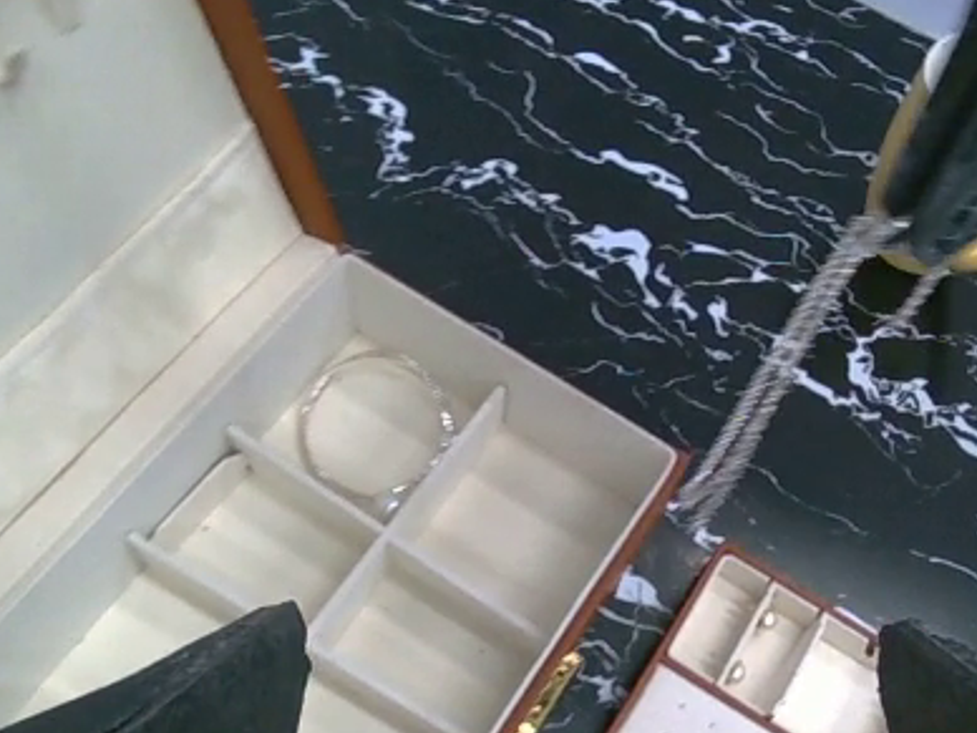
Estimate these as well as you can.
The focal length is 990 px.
- Which direction, left or right in the image, do you nudge the gold clasp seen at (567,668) to move it nearer the box lid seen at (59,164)?
- left
- If this picture were projected onto a translucent screen, which side would the box lid be on for someone watching from behind it: left or right?
- right
